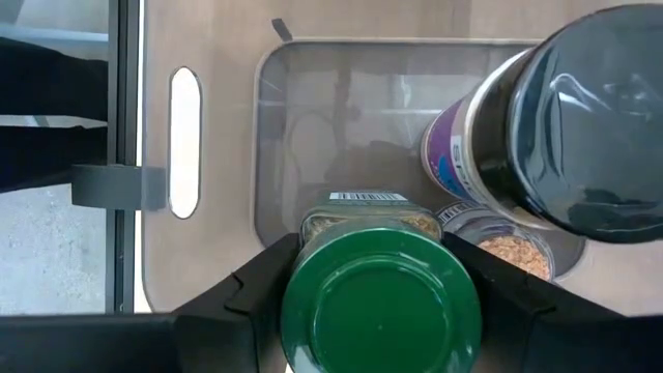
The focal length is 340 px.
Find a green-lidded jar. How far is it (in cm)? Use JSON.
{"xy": [378, 295], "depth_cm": 6.7}
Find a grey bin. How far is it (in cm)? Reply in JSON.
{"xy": [310, 123], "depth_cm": 18.2}
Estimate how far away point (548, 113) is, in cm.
6.1
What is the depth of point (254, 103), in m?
0.185
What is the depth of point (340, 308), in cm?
6.8
